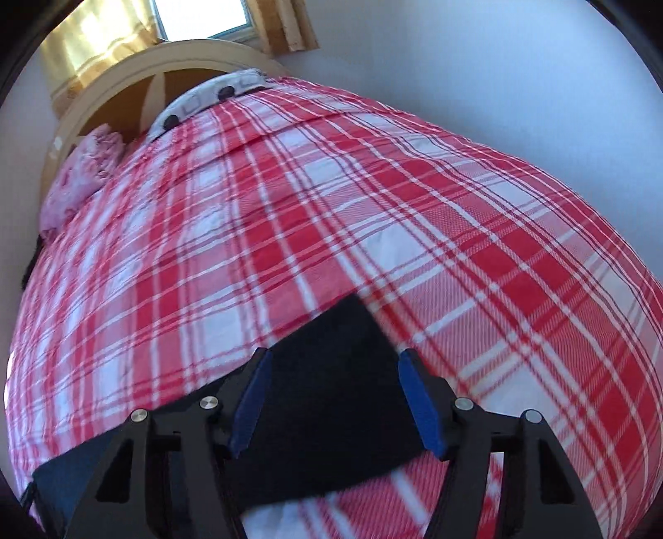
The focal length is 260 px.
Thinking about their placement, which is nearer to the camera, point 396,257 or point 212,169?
point 396,257

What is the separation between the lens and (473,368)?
0.134 m

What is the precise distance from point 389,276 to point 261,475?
0.167 metres

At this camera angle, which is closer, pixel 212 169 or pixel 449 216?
pixel 449 216

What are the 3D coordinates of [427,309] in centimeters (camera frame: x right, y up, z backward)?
(6.3, -1.6, -16.6)

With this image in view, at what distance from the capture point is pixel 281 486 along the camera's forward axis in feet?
0.386

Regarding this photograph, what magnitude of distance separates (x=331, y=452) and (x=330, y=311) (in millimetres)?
97

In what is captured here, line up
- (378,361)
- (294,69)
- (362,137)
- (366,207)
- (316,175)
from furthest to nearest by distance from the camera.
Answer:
(294,69) → (362,137) → (316,175) → (366,207) → (378,361)

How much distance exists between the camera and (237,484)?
0.120 meters

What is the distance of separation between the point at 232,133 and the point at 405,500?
2.173ft

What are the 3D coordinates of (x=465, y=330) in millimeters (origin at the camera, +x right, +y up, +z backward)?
(86, -29, -150)

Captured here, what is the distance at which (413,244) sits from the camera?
20.2cm

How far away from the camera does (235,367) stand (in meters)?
0.173

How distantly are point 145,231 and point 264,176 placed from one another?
0.213m

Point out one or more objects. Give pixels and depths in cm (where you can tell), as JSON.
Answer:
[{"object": "curved headboard", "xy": [137, 83]}, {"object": "curtained window", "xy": [199, 20]}, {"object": "pant leg", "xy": [331, 331], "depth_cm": 17.4}]

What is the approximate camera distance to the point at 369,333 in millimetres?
167

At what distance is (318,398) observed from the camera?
0.486 feet

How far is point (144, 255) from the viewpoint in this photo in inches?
11.12
